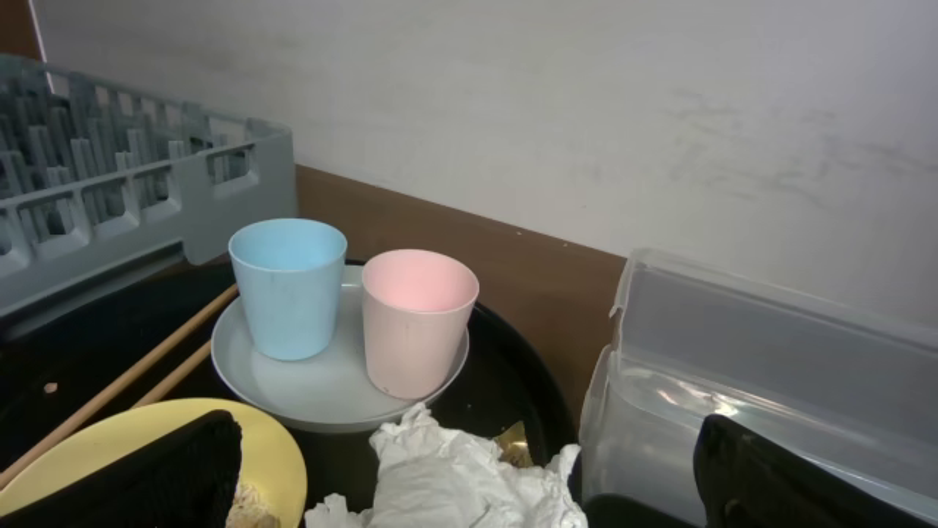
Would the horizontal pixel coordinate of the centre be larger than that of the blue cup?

Yes

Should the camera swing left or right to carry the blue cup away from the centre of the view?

Right

